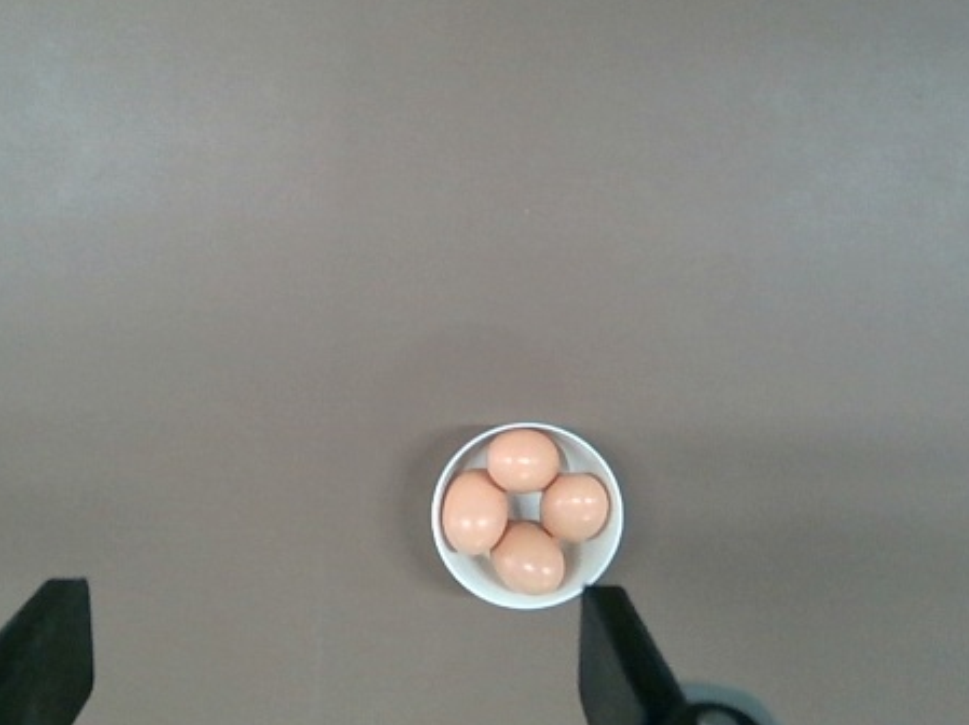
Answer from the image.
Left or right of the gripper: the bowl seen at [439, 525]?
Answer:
right
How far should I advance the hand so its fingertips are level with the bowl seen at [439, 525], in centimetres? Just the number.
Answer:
35.0
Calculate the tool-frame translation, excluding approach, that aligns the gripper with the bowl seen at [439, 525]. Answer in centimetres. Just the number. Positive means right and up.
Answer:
(4.0, -12.4)
